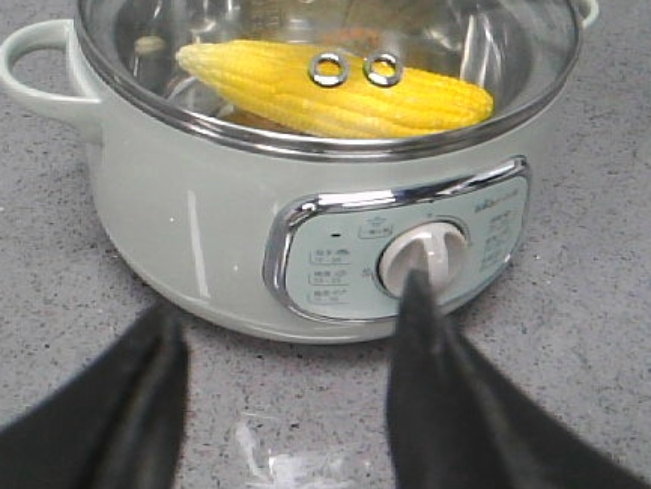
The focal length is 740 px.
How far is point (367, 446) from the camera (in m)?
0.332
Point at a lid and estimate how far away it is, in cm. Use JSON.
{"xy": [390, 59], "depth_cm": 38.8}
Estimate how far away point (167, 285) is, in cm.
34.3
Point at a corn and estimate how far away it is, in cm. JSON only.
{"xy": [260, 75], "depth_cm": 39.7}
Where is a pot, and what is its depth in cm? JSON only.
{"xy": [283, 233], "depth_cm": 29.0}
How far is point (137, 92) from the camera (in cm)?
28.8
